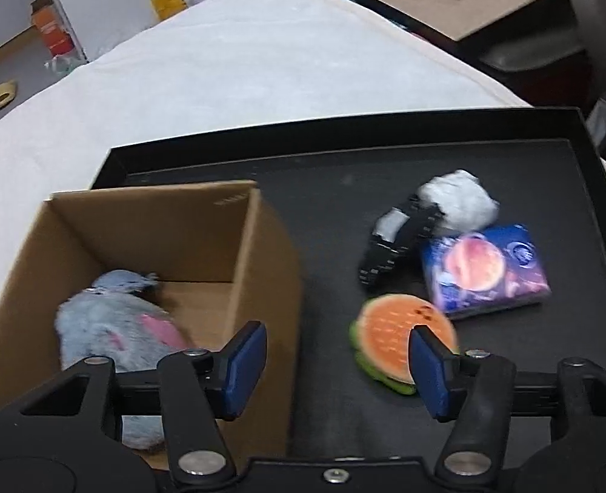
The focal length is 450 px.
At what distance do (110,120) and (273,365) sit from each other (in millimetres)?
392

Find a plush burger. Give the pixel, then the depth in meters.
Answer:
(394,333), 0.230 meters

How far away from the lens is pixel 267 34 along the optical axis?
495 millimetres

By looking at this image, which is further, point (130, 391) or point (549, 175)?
point (549, 175)

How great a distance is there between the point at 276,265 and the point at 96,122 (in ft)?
1.240

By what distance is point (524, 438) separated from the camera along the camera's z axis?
0.679ft

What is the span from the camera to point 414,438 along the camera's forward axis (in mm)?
223

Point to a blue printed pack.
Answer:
[484,270]

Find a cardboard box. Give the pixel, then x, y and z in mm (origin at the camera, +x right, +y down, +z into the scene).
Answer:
(263, 248), at (-19, 1, 212)

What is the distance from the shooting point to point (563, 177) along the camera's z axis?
288 millimetres

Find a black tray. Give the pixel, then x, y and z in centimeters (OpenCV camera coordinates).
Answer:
(536, 308), at (14.0, 3.9, 24.5)

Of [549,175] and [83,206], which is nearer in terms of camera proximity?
[83,206]

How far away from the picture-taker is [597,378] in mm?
81

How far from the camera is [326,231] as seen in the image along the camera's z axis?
1.013ft

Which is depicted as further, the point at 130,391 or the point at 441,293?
the point at 441,293

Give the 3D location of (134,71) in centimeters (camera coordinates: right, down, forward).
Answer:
(-22.2, -22.3, 52.9)

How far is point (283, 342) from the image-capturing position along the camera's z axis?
0.748ft

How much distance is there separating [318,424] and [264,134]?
0.709ft

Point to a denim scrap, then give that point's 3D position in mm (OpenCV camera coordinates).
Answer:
(125, 279), at (-110, 21, 264)

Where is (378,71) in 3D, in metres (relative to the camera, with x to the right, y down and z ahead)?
(0.071, -0.167, 0.404)

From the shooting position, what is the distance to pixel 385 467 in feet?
0.207

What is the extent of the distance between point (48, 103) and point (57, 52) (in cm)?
155.4
